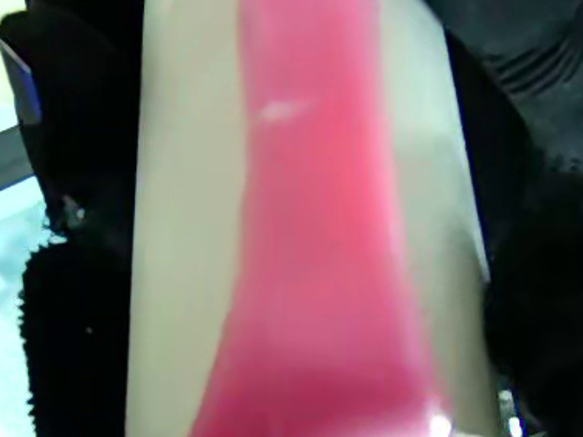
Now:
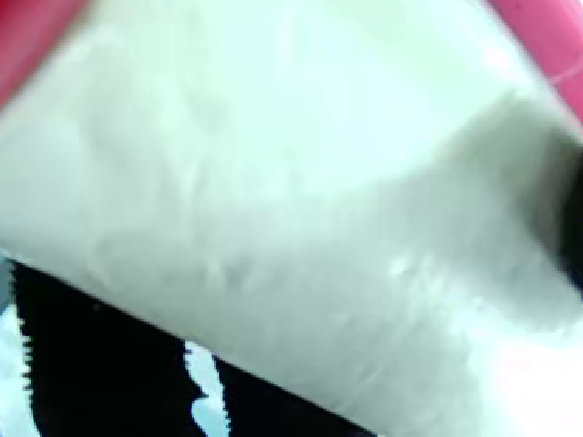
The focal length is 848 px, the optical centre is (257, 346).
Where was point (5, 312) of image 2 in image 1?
out of view
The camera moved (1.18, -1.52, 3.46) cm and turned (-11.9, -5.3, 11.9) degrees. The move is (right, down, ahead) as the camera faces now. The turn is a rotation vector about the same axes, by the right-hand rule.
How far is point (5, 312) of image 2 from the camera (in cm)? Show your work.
In image 1: out of view, so can't triangulate
Estimated depth ≈ 61.7 cm
